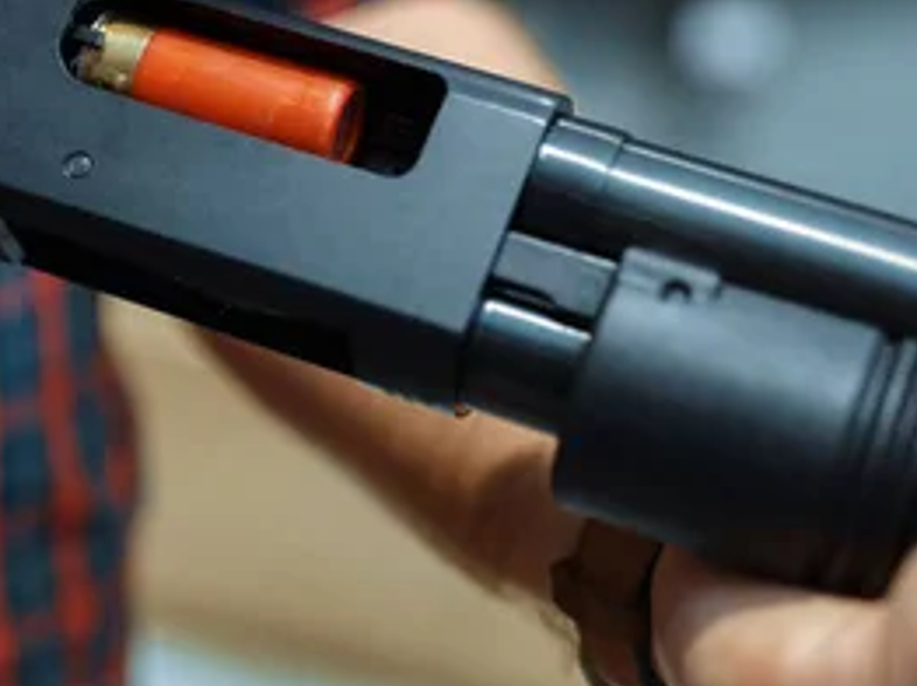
Is the separation between the surface at (873, 663) and the camera under 300 millimeters? True or false?
=> False
Checking: how far is the shotgun shell at (225, 85) from my camera right now?
=> 568 millimeters
distance from camera to the watch at (631, 656)?
=> 573 millimeters
Depth reading at the surface at (589, 474)?
=> 526 millimeters
Calculate the distance from the shotgun shell at (225, 85) to the watch at (631, 656).
=> 153 millimeters
